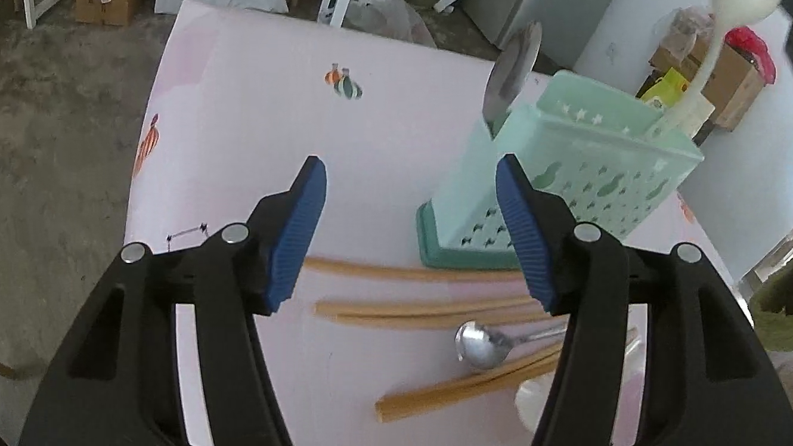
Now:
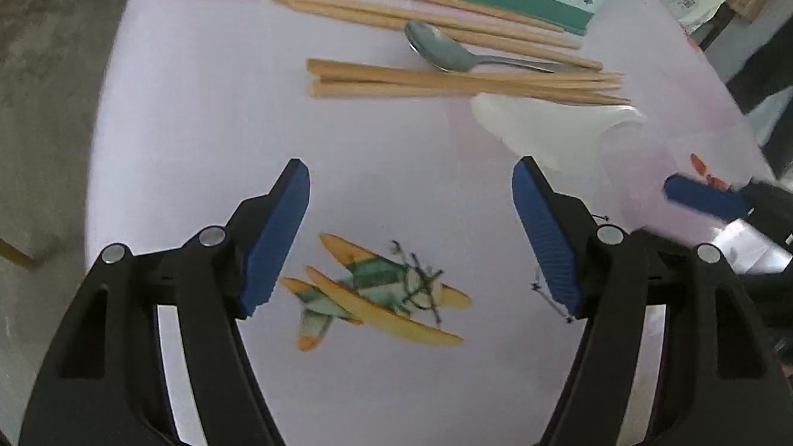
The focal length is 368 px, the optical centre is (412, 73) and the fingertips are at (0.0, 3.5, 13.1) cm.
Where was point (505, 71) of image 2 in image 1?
[539, 346]
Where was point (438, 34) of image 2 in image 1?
[483, 340]
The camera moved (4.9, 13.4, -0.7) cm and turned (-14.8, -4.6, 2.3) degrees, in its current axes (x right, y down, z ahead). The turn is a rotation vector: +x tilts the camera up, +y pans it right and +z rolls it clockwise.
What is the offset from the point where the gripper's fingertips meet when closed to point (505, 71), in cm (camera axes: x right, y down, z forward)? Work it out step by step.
Same point in image 1: (539, 346)
Lens distortion: too large to triangulate
Estimated depth ~ 23.4 cm
Right of the camera = (x - centre x) * depth / focal length = (505 - 412) * 23.4 / 368 = 5.9 cm
Down from the camera = (y - centre y) * depth / focal length = (71 - 73) * 23.4 / 368 = -0.1 cm
From the fingertips = (right, down, depth) - fingertips = (5.9, -0.1, 23.4) - (0.0, 3.5, 13.1) = (5.9, -3.6, 10.3) cm
Between the fingers? no
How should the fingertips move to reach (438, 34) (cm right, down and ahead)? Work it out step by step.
Same point in image 1: (483, 340)
Lens distortion: too large to triangulate
Estimated depth ~ 21.2 cm
Right of the camera = (x - centre x) * depth / focal length = (438 - 412) * 21.2 / 368 = 1.5 cm
Down from the camera = (y - centre y) * depth / focal length = (34 - 73) * 21.2 / 368 = -2.2 cm
From the fingertips = (right, down, depth) - fingertips = (1.5, -2.2, 21.2) - (0.0, 3.5, 13.1) = (1.5, -5.7, 8.1) cm
Between the fingers? no
